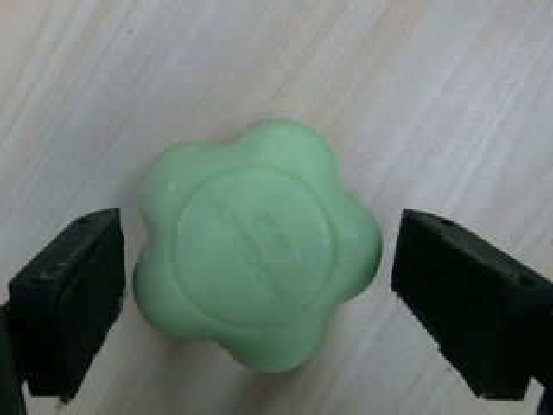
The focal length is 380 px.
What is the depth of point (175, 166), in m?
0.091
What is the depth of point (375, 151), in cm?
12.2
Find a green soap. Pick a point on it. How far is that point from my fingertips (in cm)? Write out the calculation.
Where the fingertips would meet: pixel (260, 229), depth ≈ 11.2 cm
Green soap: pixel (263, 249), depth ≈ 8.8 cm
Ahead = object depth − fingertip depth = 8.8 − 11.2 = -2.4 cm
Right of the fingertips ≈ -0.2 cm
Down from the fingertips ≈ 0.3 cm
Straight-line distance = √(ahead² + right² + down²) = √((-2.4)² + (-0.2)² + 0.3²) = 2.4 cm
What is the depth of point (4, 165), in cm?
12.6
